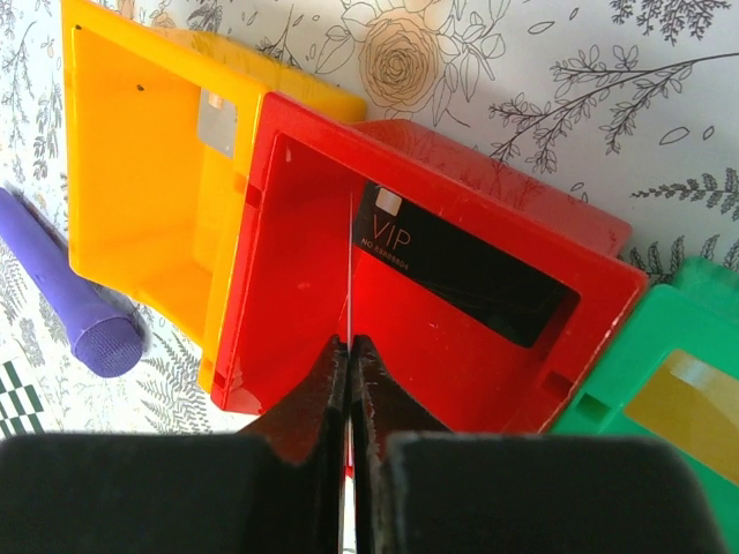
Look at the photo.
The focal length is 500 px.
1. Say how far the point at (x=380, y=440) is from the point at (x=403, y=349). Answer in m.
Roughly 0.177 m.
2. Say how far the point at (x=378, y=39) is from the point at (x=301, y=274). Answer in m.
Roughly 0.106 m.
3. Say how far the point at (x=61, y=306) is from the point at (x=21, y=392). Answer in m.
Roughly 0.342 m.
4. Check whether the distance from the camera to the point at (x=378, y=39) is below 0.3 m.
yes
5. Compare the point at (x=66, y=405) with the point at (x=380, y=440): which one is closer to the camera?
the point at (x=380, y=440)
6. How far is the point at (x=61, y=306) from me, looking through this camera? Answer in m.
It's 0.388 m away.
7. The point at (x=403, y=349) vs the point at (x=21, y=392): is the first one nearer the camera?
yes
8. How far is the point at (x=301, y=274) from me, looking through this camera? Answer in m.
0.214 m from the camera.
